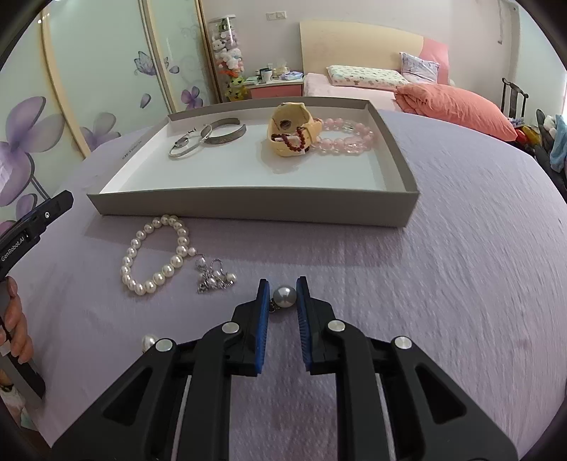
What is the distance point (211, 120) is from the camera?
30.1 centimetres

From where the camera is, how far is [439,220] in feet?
0.498

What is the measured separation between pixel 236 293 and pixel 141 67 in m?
1.502

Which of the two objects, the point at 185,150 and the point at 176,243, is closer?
the point at 176,243

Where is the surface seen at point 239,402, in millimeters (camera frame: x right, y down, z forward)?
(-23, 92, 89)

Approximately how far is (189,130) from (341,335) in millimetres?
356

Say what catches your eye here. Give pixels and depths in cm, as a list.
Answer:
- shallow grey cardboard tray (247, 203): 15.2 cm
- round pearl earring (284, 295): 11.9 cm

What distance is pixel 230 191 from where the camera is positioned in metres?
0.144

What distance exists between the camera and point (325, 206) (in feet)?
0.471

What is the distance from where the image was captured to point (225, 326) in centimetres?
7.6

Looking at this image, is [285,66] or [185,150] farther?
[285,66]

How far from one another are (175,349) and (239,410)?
0.060 m

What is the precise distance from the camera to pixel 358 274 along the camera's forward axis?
0.132 metres

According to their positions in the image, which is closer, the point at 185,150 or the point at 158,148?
the point at 185,150

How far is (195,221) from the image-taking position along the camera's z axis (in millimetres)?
176

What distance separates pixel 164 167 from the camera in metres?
0.244

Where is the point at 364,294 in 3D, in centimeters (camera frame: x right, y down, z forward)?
(4.9, 3.9, 12.3)

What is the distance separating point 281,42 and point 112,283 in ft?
7.299
